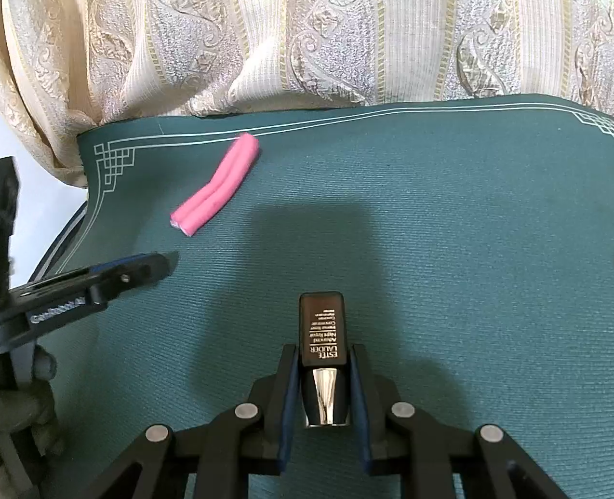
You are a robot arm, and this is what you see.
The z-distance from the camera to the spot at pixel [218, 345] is 0.15 m.
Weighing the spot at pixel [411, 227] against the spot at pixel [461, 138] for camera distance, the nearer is the spot at pixel [411, 227].
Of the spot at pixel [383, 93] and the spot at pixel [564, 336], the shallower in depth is the spot at pixel [564, 336].
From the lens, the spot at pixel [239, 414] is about 0.07 m away.
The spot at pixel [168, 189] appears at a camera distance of 0.33 m.
